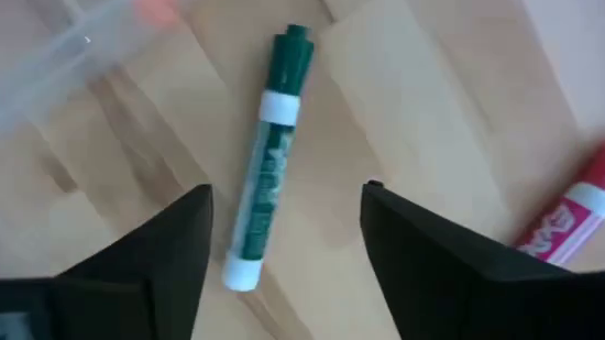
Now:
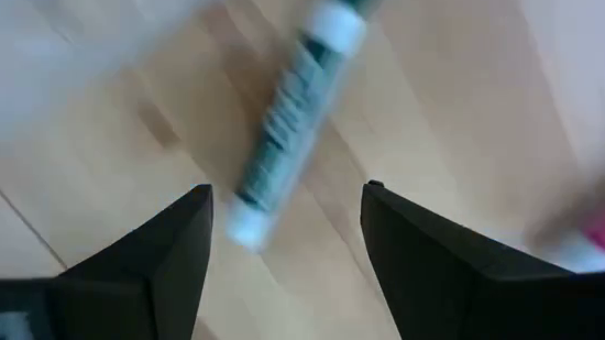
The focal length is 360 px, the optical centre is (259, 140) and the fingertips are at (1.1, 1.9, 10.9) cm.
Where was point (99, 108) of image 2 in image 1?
[8, 161]
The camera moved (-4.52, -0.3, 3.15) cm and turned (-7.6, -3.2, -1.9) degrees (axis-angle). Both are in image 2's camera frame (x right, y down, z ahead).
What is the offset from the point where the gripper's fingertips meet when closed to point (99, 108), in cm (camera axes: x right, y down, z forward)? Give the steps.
Match in image 1: (8, 161)
Lens distortion: small
With the camera's turn undone = (8, 161) rotated by (7.6, 3.2, 1.9) degrees = (36, 106)
Parallax in x = 36 - 99 = -63 px
Pixels from centre = 36 - 259 = -223 px
Depth = (focal length · move right - pixels from centre · move ahead) / parallax = (360 · (-4.52) - (-223) · 3.15) / (-63) = (-1627.2 - (-702.45)) / (-63) = -924.75 / (-63) = 14.7 cm
Right of the camera = (x - centre x) · depth / focal length = (99 - 259) · 14.7 / 360 = -6.5 cm
Down from the camera = (y - centre y) · depth / focal length = (108 - 140) · 14.7 / 360 = -1.3 cm
Offset = (right, down, depth) - fingertips = (-6.5, -1.3, 14.7) - (1.1, 1.9, 10.9) = (-7.6, -3.2, 3.8) cm
Would closing now pinch that exact spot? no
